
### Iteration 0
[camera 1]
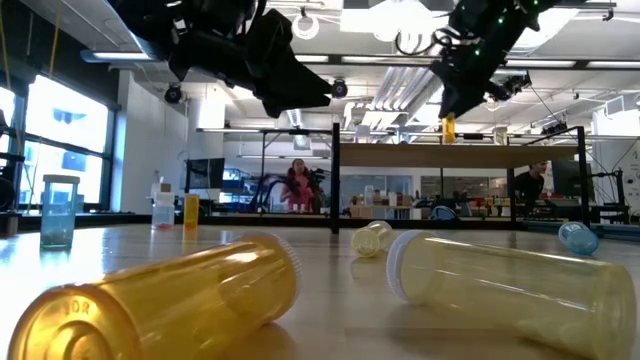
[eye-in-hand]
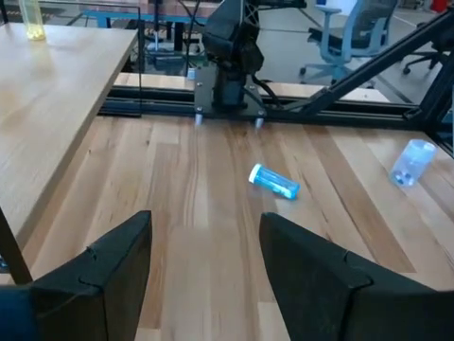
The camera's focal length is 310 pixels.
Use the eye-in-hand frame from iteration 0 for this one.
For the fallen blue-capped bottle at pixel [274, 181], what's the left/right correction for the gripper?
right by 107 millimetres

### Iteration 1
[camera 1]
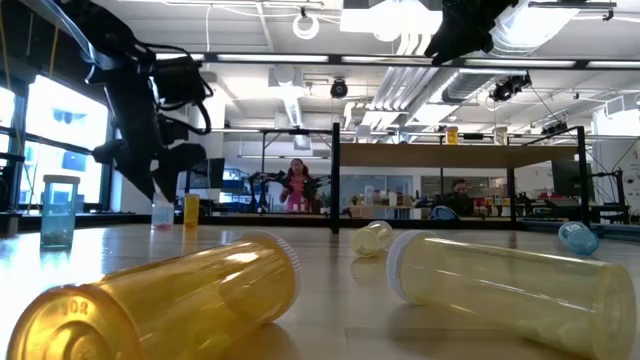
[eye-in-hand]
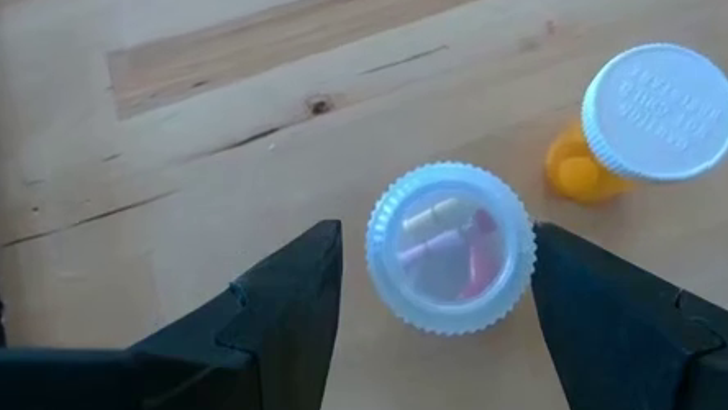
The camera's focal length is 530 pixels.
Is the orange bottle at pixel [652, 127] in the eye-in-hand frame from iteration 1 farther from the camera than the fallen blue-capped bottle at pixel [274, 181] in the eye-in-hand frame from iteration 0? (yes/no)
no
